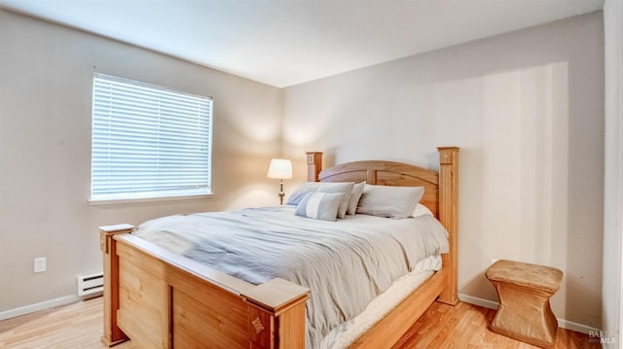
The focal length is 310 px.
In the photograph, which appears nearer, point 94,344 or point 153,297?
point 153,297

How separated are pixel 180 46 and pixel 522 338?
370 cm

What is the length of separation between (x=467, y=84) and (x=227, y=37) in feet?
7.27

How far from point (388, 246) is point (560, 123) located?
172 centimetres

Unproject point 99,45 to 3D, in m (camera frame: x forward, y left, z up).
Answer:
(2.79, 1.92, 1.17)

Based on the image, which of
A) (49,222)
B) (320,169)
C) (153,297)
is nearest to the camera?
(153,297)

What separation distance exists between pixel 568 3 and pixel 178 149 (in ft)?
11.9

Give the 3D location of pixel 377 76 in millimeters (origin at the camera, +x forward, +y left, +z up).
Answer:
(3418, -731, 1094)

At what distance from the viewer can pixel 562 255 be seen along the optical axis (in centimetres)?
234

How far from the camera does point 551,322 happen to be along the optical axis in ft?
7.01

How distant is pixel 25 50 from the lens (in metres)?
2.43

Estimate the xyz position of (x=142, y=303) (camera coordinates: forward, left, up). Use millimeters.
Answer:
(1765, 970, -743)

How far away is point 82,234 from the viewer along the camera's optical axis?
8.96 feet

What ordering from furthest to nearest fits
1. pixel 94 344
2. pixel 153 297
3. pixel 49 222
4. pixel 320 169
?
1. pixel 320 169
2. pixel 49 222
3. pixel 94 344
4. pixel 153 297

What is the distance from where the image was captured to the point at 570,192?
2.30m

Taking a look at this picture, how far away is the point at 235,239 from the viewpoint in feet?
5.63

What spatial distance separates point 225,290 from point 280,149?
11.2 feet

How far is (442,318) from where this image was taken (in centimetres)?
244

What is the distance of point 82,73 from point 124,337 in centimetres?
222

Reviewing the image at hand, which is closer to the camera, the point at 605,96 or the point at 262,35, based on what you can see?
the point at 605,96

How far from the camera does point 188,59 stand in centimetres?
335

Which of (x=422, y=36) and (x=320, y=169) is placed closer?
(x=422, y=36)

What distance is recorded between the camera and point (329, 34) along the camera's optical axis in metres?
2.67
